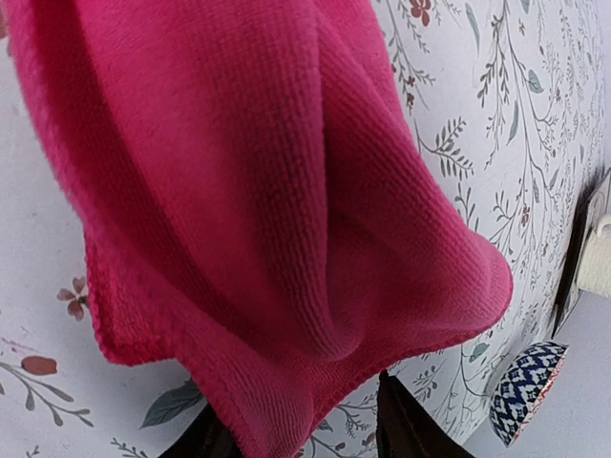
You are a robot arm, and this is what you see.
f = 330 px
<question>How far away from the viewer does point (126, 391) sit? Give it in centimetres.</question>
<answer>7.7 centimetres</answer>
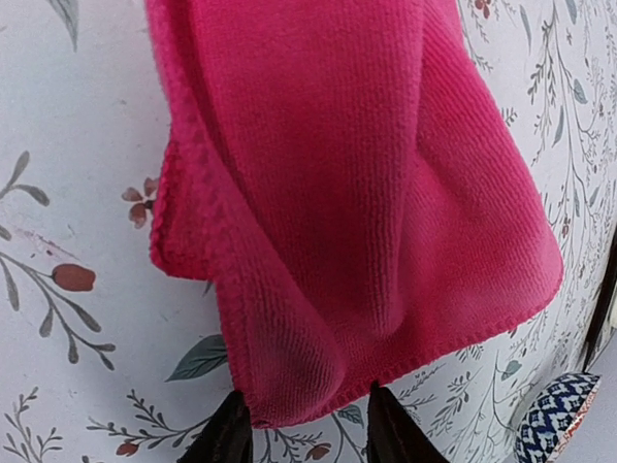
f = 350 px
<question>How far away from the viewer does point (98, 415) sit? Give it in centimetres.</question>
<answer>8.0 centimetres</answer>
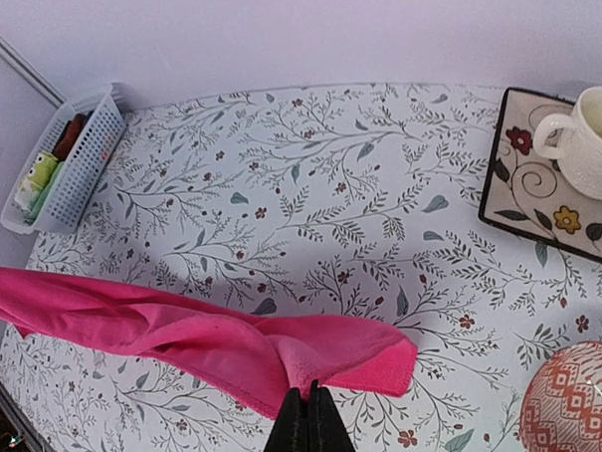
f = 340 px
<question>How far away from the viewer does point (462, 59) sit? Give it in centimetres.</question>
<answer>37.8 centimetres</answer>
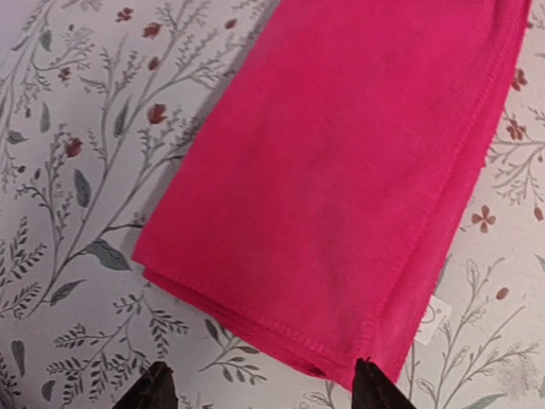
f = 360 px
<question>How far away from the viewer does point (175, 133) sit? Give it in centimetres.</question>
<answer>22.1 centimetres</answer>
